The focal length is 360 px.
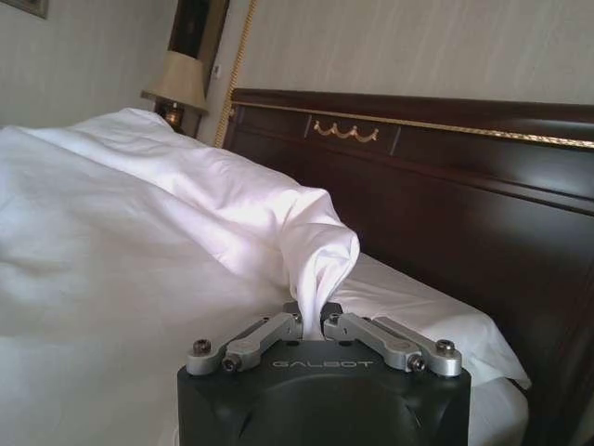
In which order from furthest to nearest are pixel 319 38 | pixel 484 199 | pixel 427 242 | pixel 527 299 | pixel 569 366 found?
pixel 319 38 → pixel 427 242 → pixel 484 199 → pixel 527 299 → pixel 569 366

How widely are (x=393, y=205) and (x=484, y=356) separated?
54.8 centimetres

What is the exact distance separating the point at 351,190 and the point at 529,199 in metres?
0.561

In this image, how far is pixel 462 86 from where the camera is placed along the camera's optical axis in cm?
114.7

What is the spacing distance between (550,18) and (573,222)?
0.591m

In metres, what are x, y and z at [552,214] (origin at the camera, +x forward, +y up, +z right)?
(0.805, 0.027, 0.581)

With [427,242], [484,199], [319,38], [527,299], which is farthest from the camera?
[319,38]

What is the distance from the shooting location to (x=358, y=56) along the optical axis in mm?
1496

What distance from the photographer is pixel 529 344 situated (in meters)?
0.801

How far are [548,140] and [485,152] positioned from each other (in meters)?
0.144

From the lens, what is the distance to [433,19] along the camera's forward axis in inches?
49.32

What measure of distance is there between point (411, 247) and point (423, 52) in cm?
70.9

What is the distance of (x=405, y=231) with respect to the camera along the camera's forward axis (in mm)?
1098

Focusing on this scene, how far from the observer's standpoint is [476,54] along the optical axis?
3.681 feet

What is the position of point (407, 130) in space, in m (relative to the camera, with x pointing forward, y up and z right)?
(1.134, 0.299, 0.360)

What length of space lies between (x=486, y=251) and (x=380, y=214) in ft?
1.161

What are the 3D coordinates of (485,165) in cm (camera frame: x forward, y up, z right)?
(93.8, 15.7, 50.1)

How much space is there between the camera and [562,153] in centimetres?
80.7

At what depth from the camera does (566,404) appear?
2.399ft

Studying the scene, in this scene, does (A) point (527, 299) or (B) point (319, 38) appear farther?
(B) point (319, 38)

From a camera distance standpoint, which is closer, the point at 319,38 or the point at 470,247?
the point at 470,247

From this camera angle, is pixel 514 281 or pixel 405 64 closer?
pixel 514 281

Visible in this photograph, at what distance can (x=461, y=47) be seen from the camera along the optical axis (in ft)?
3.819
